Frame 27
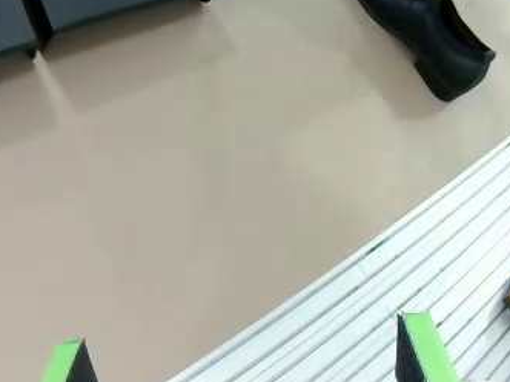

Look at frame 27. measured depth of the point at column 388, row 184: 26.3 inches
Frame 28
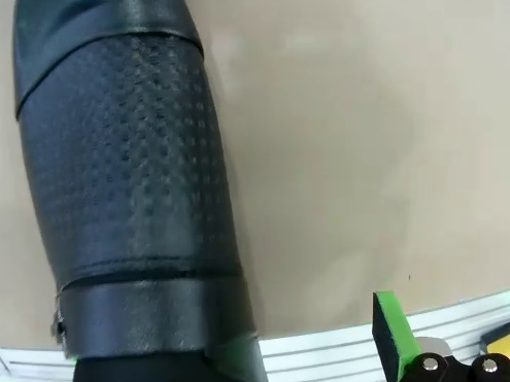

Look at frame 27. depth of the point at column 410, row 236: 32.3 inches
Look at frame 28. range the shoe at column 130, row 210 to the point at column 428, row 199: 6.0 inches
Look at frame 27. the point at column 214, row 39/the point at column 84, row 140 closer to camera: The point at column 84, row 140
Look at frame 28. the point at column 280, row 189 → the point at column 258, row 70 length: 2.3 inches
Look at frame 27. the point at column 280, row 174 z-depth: 24.3 inches
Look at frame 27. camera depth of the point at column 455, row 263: 32.9 inches
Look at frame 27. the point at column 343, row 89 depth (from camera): 27.6 inches
